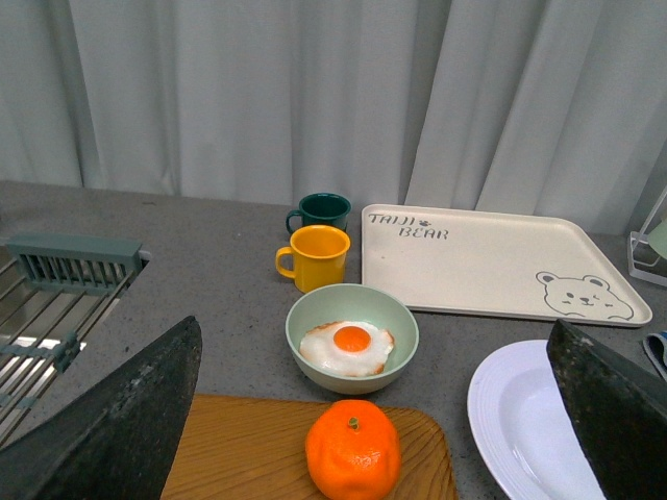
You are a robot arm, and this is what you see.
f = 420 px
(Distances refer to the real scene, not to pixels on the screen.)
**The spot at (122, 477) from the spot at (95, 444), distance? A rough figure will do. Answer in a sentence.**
The straight-line distance between the spot at (122, 477) and the spot at (95, 444) is 12mm.

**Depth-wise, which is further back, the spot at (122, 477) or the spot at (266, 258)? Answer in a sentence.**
Seen from the camera, of the spot at (122, 477) and the spot at (266, 258) the further one is the spot at (266, 258).

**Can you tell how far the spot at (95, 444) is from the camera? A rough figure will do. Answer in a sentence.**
The spot at (95, 444) is at a depth of 62mm.

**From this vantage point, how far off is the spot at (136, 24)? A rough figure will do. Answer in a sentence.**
The spot at (136, 24) appears at a camera distance of 614mm.

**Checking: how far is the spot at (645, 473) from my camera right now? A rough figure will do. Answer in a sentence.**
The spot at (645, 473) appears at a camera distance of 72mm.

